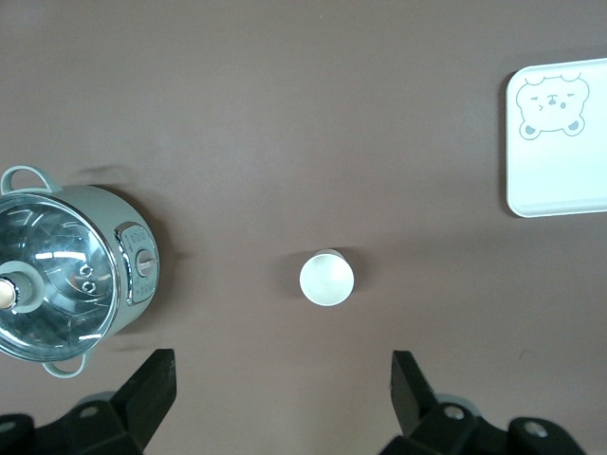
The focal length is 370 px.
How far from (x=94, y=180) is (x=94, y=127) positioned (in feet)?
0.284

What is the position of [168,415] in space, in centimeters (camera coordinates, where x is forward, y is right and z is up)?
(67.5, -25.6, -34.0)

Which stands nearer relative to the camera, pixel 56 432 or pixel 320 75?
pixel 56 432

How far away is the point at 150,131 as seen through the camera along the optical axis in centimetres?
59.2

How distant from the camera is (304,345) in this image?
0.634 meters

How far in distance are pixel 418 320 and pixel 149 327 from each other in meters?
0.468

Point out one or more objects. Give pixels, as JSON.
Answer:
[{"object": "glass lid", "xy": [62, 275]}]

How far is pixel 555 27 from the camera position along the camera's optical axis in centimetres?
52.7

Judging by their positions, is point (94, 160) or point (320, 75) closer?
point (320, 75)

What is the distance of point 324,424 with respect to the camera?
0.655 metres

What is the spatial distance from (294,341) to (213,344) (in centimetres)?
14.3

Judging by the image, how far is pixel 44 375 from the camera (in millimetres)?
680

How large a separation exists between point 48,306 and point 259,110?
0.453m

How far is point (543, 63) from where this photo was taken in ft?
1.757

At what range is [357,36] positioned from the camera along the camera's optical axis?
54.7cm

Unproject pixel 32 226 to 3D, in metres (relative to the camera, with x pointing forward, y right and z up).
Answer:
(0.555, -0.417, 0.009)

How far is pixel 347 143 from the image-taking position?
574mm

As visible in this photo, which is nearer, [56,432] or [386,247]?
[56,432]
